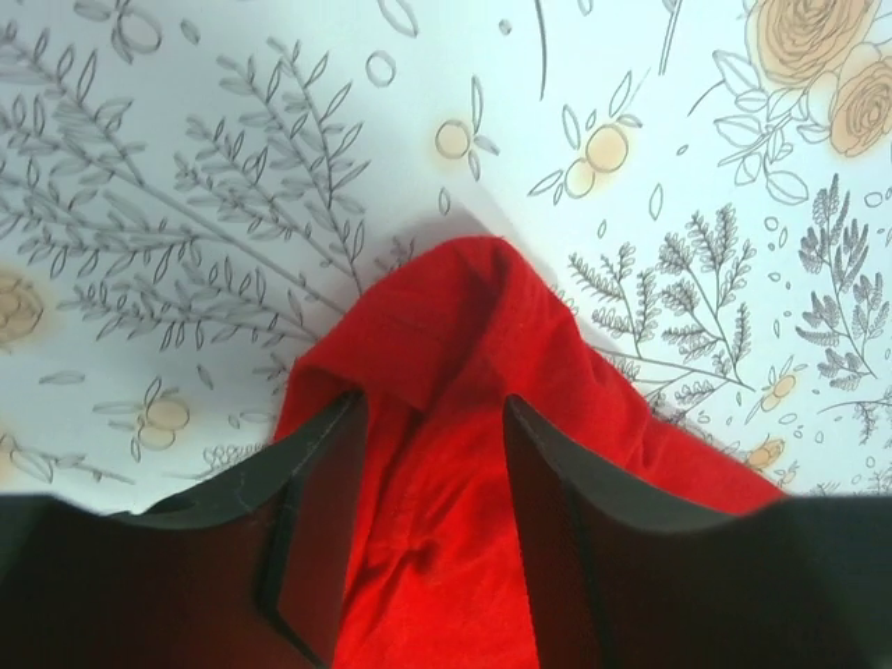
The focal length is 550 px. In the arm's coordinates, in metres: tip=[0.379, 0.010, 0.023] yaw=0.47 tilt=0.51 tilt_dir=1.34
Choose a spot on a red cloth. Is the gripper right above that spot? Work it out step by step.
Red cloth: pixel (463, 328)
Where the gripper would land: (428, 402)
Error right in the image ≈ 0.010 m
Error up in the image ≈ 0.021 m
Image right, in the arm's axes = (cos(yaw), sin(yaw)) = (cos(0.47), sin(0.47)) = (0.892, 0.453)
Image up, in the arm's axes = (-sin(yaw), cos(yaw)) = (-0.453, 0.892)
Move = error right × image right + error up × image up = 0.010 × (0.892, 0.453) + 0.021 × (-0.453, 0.892) = (-0.001, 0.023) m
Target = tip + move = (0.379, 0.010) + (-0.001, 0.023) = (0.378, 0.033) m
Length of the move = √((-0.001)² + 0.023²) = 0.023 m
Lined up (within 0.02 m)? 0.023 ≥ 0.02, so no
